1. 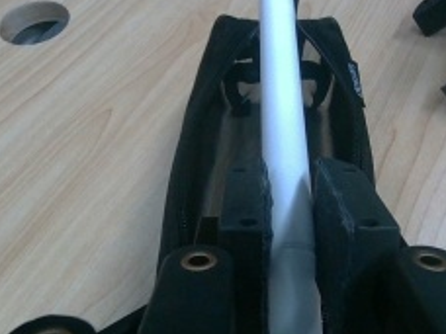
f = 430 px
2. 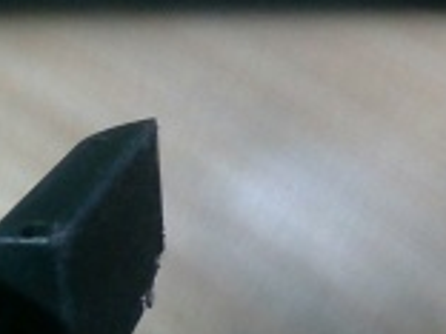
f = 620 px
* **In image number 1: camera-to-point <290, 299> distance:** 9 cm
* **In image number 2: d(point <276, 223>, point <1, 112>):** 7 cm
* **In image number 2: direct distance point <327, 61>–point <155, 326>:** 8 cm
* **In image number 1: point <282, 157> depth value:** 12 cm
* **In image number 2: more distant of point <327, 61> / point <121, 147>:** Point <327, 61>
